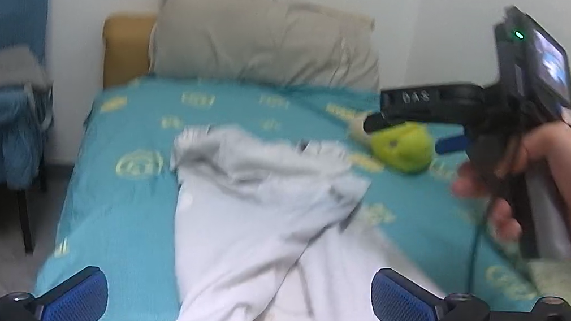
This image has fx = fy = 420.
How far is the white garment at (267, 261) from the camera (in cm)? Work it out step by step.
True size ≈ 21.6 cm
Endpoints: (175, 262), (387, 260)
Size in pixels = √((387 − 175)² + (262 − 260)²) = 212 px
Depth = focal length × true size / size in pixels = 420 × 21.6 / 212 = 42.8 cm
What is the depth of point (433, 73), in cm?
142.3
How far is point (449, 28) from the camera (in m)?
1.317
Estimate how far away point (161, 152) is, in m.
0.670
